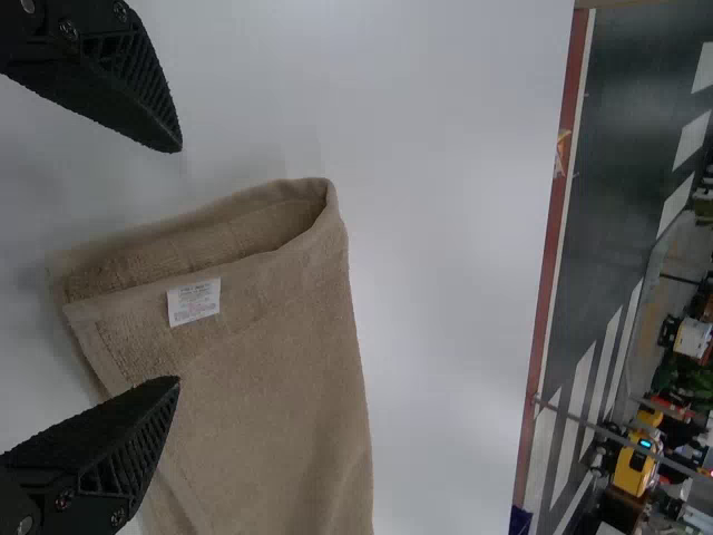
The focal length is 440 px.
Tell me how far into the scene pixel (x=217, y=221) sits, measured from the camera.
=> 24.4 cm
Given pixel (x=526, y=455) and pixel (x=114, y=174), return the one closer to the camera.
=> Pixel (x=114, y=174)
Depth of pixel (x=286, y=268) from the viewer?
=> 27.7 cm
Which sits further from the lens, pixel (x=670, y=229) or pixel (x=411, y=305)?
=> Pixel (x=670, y=229)
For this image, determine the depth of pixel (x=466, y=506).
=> 65.9 cm
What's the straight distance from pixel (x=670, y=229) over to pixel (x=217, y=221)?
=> 770.1 cm
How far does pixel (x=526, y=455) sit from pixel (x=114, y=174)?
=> 452.2 cm
